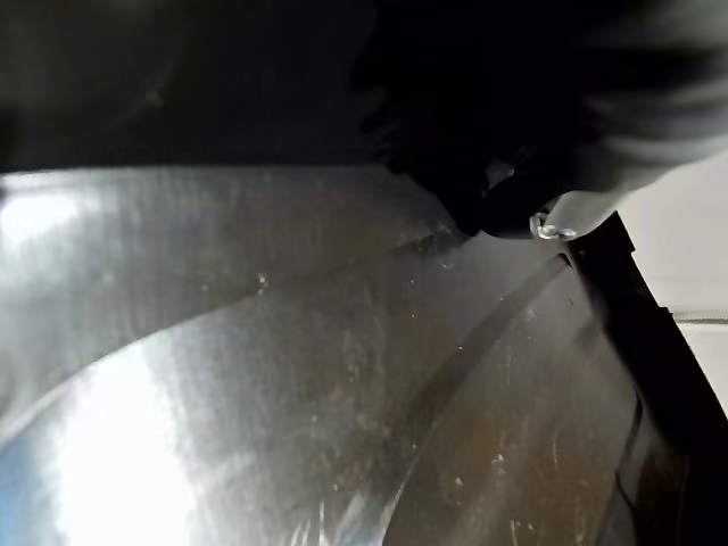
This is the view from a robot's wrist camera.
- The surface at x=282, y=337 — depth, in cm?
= 6.6
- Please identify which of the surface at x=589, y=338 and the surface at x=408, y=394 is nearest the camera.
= surface at x=408, y=394
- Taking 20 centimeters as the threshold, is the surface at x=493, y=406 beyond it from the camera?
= no
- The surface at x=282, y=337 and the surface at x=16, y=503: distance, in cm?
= 3.9
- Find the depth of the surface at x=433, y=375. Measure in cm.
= 8.8
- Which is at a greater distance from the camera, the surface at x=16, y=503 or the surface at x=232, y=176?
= surface at x=232, y=176
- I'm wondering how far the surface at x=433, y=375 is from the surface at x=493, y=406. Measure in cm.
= 2.5
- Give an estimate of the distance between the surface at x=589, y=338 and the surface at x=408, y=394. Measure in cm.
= 12.3
